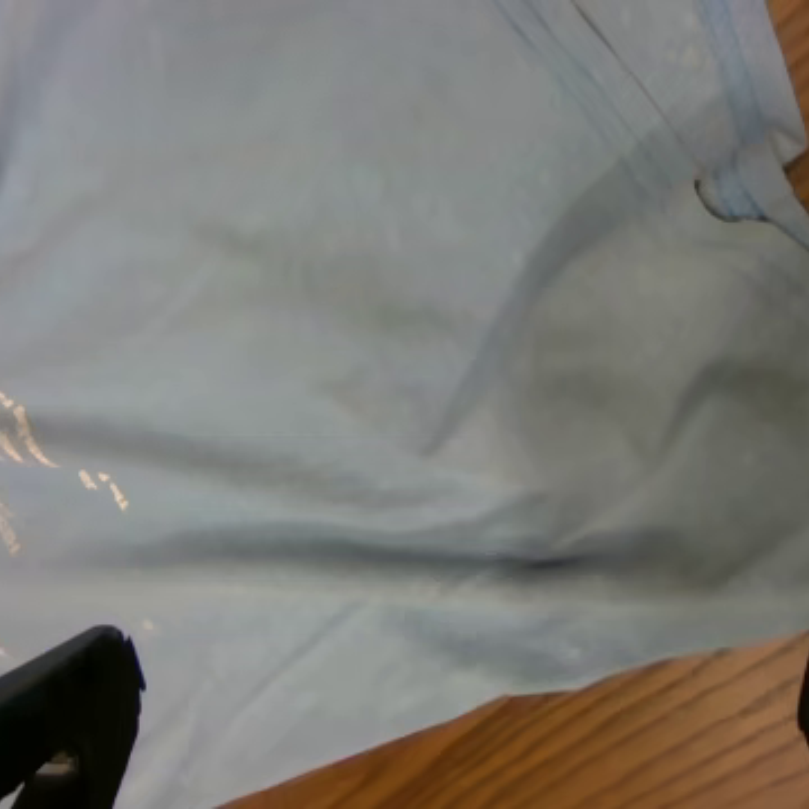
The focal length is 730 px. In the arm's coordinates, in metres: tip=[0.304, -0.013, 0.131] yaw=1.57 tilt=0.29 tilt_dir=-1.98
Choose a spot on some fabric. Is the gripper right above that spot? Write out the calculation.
Fabric: pixel (293, 362)
Going straight down, the gripper lands at: (596, 378)
Error right in the image ≈ -0.105 m
Error up in the image ≈ -0.003 m
Image right, in the arm's axes = (cos(yaw), sin(yaw)) = (cos(1.57), sin(1.57)) = (0.001, 1.000)
Image up, in the arm's axes = (-sin(yaw), cos(yaw)) = (-1.000, 0.001)
Move = error right × image right + error up × image up = -0.105 × (0.001, 1.000) + (-0.003) × (-1.000, 0.001) = (0.003, -0.105) m
Goal = tip + move = (0.304, -0.013) + (0.003, -0.105) = (0.307, -0.118) m
Length of the move = √(0.003² + (-0.105)²) = 0.105 m
Lined up (within 0.02 m)? 0.105 ≥ 0.02, so no
